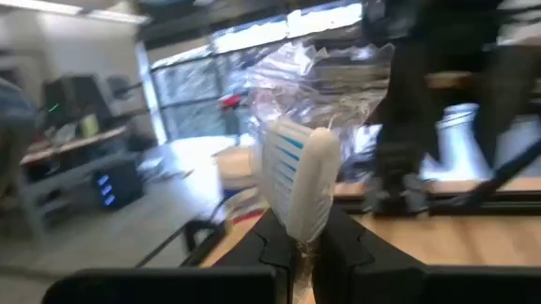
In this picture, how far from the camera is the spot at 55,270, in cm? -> 245.6 cm
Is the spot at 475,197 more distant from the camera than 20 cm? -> Yes
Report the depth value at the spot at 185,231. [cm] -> 69.5 cm
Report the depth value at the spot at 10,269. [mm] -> 2606 mm
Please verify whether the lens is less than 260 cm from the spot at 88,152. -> No
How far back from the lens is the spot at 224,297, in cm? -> 3.5 cm
